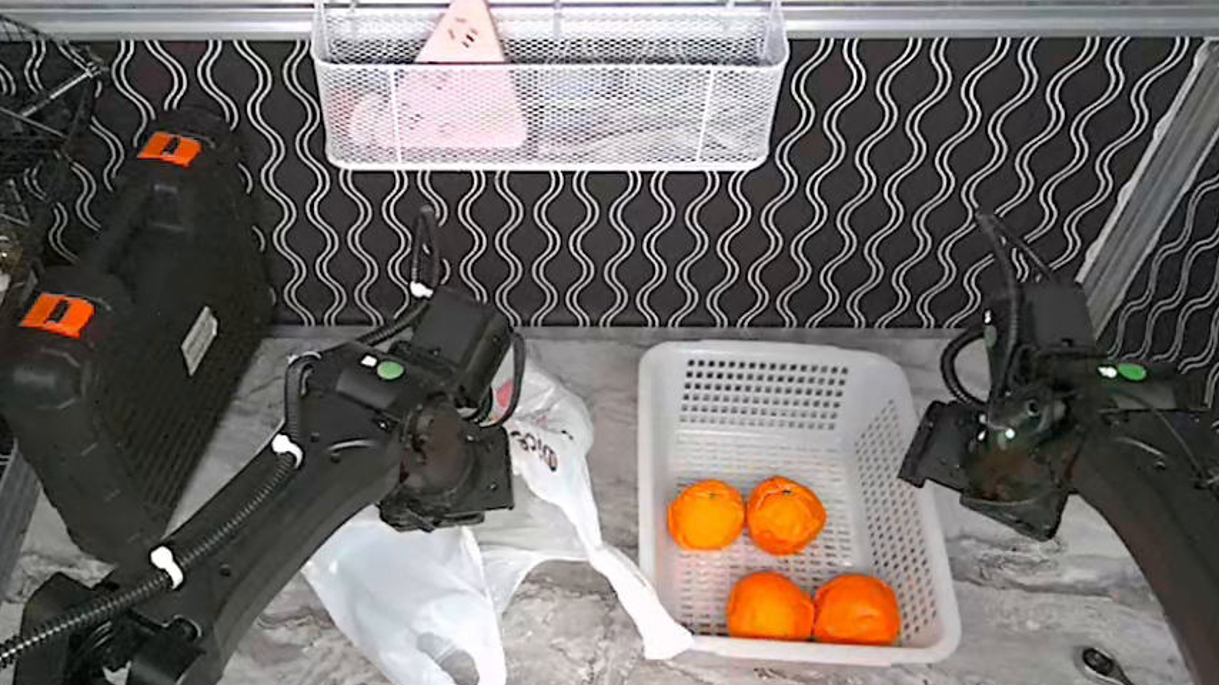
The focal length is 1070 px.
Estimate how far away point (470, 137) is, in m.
0.910
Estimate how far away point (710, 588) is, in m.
1.008
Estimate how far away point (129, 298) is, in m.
0.903
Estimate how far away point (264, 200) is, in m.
1.134
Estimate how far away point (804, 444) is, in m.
1.112
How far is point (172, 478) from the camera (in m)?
1.037
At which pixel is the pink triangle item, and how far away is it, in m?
(460, 93), 0.880 m
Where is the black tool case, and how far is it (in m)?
(119, 378), 0.898 m
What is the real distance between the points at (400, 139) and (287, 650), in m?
0.468
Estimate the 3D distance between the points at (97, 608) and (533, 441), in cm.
47.6
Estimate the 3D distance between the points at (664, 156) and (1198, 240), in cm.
55.6
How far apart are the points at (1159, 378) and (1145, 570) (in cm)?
12.6
